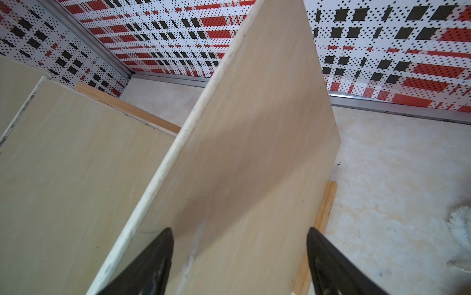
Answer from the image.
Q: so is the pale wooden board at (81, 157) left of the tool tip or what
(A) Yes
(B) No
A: (A)
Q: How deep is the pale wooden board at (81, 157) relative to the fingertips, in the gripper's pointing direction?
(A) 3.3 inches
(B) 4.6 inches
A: (B)
